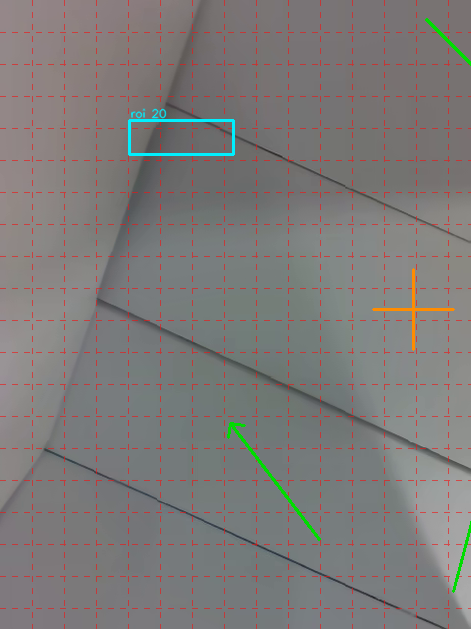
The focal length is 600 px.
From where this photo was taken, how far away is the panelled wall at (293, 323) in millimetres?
Roughly 1140 millimeters.
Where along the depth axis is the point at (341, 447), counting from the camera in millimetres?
Roughly 1215 millimeters.
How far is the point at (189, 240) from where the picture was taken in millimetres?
Roughly 1112 millimeters.
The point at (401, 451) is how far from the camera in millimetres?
Roughly 1198 millimeters.
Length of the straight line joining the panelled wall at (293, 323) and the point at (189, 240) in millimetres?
Roughly 253 millimeters.
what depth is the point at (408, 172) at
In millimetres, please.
Roughly 1015 millimeters.
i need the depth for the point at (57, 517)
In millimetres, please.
Roughly 1220 millimeters.
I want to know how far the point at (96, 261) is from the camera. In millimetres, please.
Roughly 1023 millimeters.
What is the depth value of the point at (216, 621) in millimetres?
Roughly 1166 millimeters.
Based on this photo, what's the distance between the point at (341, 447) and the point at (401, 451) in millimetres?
Roughly 119 millimeters.
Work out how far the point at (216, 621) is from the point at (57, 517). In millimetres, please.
Roughly 375 millimeters.
